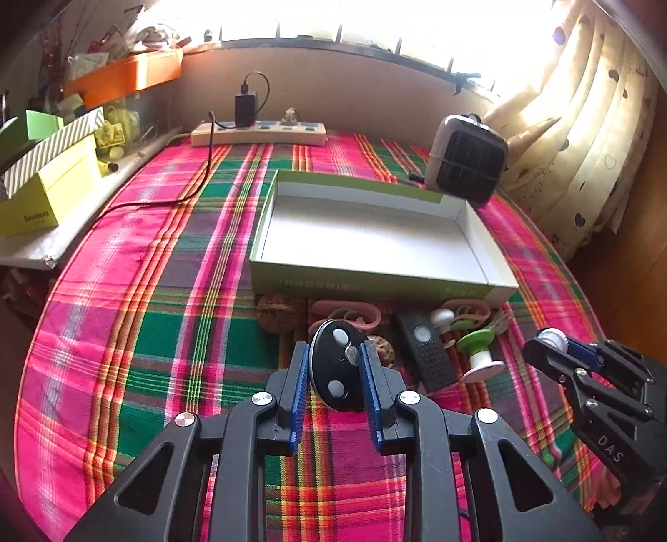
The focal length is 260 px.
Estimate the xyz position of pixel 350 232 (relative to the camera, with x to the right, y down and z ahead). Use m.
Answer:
(0.018, -0.051, 0.257)

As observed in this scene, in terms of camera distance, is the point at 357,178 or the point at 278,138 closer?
the point at 357,178

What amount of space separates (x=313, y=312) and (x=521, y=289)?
0.257m

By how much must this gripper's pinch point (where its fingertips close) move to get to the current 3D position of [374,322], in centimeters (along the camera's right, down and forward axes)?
(2.9, -0.8, 4.4)

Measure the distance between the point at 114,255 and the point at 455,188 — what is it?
44.4 centimetres

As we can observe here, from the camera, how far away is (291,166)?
13.33 inches

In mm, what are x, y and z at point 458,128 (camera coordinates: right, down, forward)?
(171, -212, 275)

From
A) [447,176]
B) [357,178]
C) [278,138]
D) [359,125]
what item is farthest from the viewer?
[359,125]

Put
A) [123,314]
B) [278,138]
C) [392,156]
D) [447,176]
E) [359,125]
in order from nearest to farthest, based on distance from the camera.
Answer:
[123,314] < [447,176] < [278,138] < [392,156] < [359,125]

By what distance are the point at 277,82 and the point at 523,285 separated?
61.3cm

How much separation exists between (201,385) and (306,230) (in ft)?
0.556

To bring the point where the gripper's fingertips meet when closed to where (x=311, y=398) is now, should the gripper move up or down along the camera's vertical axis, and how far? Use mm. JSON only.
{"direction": "down", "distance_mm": 38}

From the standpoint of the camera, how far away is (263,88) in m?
0.446

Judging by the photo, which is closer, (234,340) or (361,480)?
(361,480)

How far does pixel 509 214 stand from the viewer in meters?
0.397

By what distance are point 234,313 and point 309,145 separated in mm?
359

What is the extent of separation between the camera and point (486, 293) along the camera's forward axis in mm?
204

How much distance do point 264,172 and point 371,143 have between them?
0.281 meters

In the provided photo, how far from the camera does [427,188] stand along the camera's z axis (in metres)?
0.356

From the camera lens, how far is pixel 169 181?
28.5cm

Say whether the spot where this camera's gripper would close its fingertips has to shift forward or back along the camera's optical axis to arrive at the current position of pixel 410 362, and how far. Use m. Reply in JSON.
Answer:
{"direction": "forward", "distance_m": 0.031}

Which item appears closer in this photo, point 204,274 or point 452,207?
point 204,274

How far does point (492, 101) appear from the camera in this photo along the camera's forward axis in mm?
451

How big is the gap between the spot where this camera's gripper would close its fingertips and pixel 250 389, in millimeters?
64

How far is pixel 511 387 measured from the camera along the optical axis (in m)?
0.169

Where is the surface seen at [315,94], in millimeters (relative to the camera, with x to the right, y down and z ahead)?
(-41, -432, 470)

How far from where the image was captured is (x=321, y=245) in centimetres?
23.8
